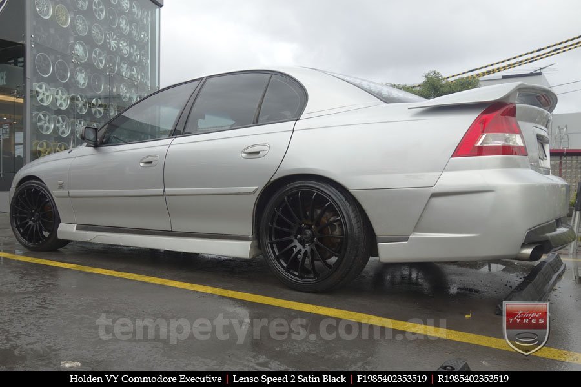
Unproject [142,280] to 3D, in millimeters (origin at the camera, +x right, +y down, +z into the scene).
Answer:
(-1044, 619, 3246)

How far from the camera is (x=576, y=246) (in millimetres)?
4871

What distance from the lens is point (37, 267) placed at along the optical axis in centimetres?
367

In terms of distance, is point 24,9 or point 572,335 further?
point 24,9

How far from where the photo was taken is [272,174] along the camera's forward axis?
2.90 m

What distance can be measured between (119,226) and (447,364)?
302 cm

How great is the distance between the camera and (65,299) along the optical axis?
9.01 feet

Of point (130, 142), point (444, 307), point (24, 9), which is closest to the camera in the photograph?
point (444, 307)

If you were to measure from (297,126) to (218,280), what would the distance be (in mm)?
1241

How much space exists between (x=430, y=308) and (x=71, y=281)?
240cm

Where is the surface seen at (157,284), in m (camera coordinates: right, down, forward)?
(-0.91, 0.62, 3.14)

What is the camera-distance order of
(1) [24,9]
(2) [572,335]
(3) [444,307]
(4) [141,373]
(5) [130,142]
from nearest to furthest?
(4) [141,373]
(2) [572,335]
(3) [444,307]
(5) [130,142]
(1) [24,9]

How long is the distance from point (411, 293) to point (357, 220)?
0.71 metres

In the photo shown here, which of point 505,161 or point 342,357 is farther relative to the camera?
point 505,161

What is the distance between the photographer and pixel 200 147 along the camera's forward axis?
3.28 metres

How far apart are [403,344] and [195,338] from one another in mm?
936

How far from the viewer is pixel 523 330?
6.45ft

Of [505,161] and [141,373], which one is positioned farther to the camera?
[505,161]

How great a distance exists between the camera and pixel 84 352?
6.36 ft

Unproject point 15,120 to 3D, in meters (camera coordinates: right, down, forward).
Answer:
(-5.83, -1.55, 9.73)

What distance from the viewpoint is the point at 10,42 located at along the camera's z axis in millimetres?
9312

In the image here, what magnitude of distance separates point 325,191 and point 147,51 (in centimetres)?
1194

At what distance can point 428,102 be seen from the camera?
2.52 meters
